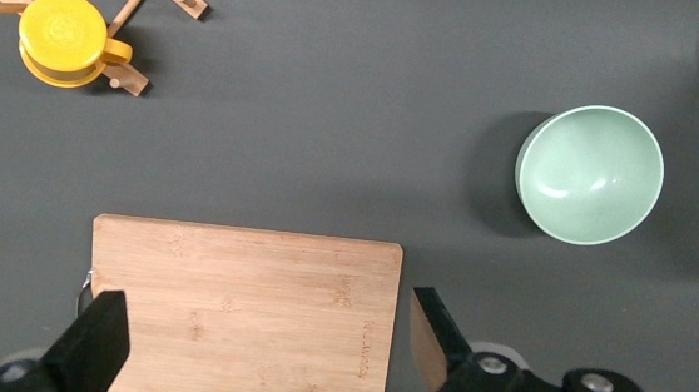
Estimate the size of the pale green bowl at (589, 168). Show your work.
Real size ≈ 13.0 cm
Edge pixels: (569, 112), (612, 239)
Size in the image = √((612 - 569)² + (239 - 112)²) = 134 px
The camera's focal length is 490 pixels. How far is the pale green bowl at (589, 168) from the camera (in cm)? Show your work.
Distance from the camera = focal length · real size / size in the image = 490 · 13.0 / 134 = 47.5 cm
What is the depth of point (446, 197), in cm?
51.7
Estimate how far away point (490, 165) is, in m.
0.512
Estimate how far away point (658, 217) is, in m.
0.514
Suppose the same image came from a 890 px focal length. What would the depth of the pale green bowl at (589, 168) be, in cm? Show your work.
Distance from the camera = focal length · real size / size in the image = 890 · 13.0 / 134 = 86.3 cm
